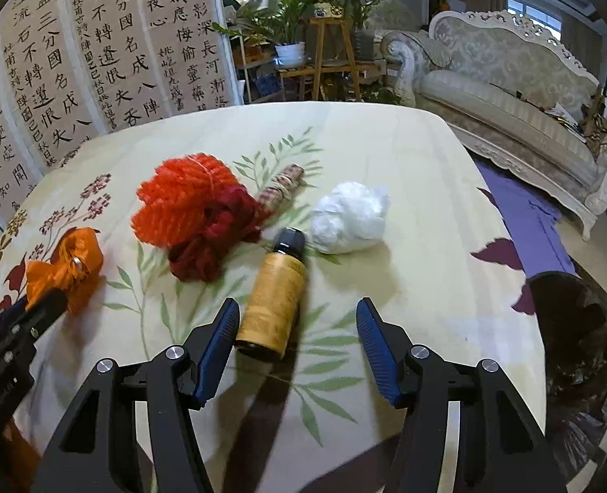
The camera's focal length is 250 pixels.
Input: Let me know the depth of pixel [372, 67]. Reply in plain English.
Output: The camera is separated from pixel [372, 67] by 110.3 centimetres.
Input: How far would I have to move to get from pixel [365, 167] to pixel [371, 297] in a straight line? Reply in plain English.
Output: The estimated distance from pixel [371, 297] to pixel [365, 167] is 12.5 centimetres.
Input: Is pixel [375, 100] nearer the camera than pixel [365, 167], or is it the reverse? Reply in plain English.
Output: Of pixel [375, 100] and pixel [365, 167], the lower depth value goes to pixel [365, 167].
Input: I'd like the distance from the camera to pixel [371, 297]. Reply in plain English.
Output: In this image, the depth of pixel [371, 297] is roughly 13.3 centimetres.
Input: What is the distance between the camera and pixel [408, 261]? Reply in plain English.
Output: Measured from the camera, pixel [408, 261] is 14.5 centimetres away.
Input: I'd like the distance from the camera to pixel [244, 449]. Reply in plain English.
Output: The camera sees pixel [244, 449] at a depth of 8.7 centimetres.
